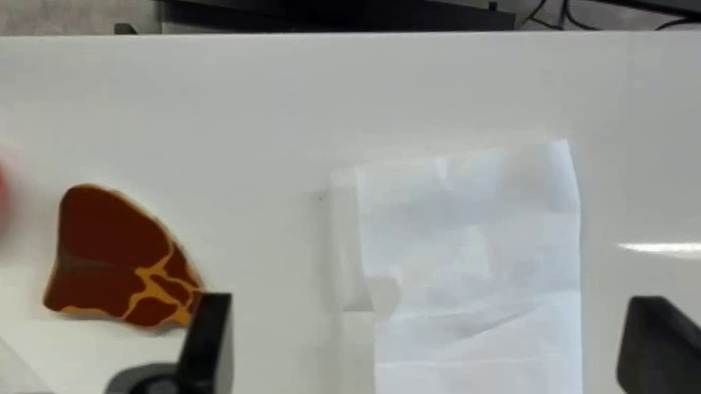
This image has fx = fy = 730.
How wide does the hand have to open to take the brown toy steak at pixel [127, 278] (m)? Roughly 0.067 m.
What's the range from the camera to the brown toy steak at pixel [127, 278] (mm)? Roughly 357 mm.
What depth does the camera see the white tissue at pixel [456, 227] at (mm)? Roughly 369 mm.
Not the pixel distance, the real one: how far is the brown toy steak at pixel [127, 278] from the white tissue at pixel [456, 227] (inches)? Roughly 6.6 in.
